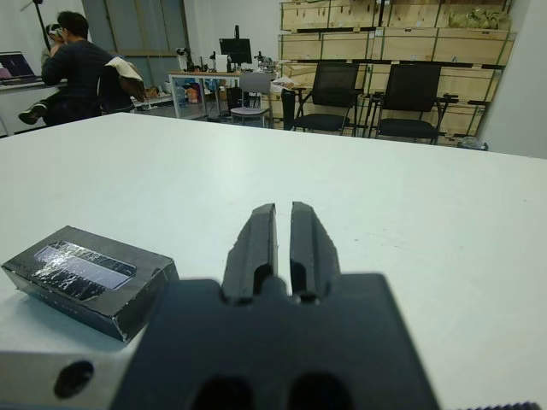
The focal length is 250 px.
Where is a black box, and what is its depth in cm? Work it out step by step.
Position in the image: (105, 282)
Edges: (69, 315), (106, 238)
Apparent span = √((106 − 69)² + (315 − 238)²) = 85 px
Real span ≈ 6.5 cm
Depth = focal length × real span / apparent span = 250 × 6.5 / 85 = 19.1 cm
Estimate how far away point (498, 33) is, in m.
2.248
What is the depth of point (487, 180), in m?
0.396
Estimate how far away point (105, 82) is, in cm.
212.9
